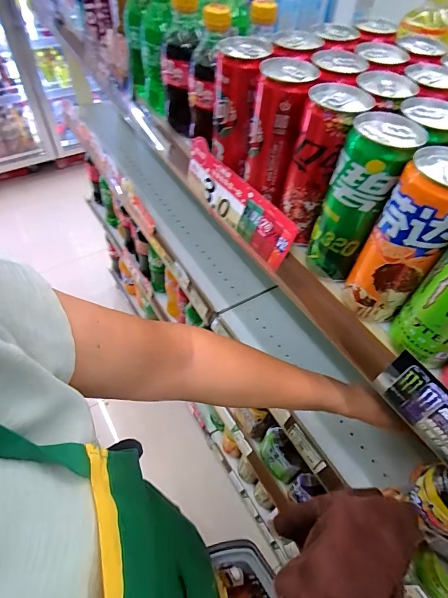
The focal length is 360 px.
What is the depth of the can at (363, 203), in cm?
32.9
